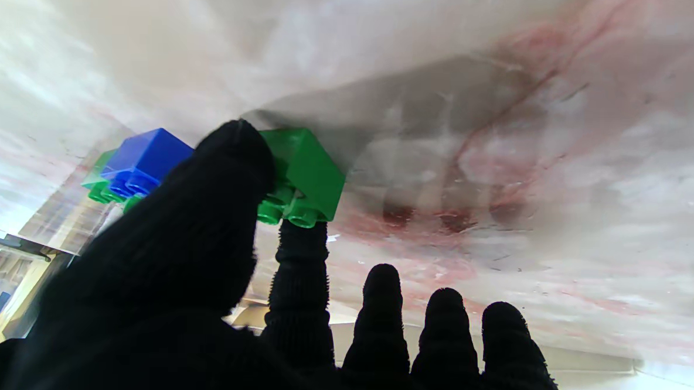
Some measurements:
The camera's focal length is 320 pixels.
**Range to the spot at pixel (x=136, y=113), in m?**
0.122 m

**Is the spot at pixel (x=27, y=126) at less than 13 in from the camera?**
Yes

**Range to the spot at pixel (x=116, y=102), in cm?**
11.8 cm

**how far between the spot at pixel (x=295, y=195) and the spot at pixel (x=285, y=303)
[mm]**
47 mm

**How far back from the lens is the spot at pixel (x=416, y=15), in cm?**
6.4 cm

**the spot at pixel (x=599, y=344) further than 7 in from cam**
Yes

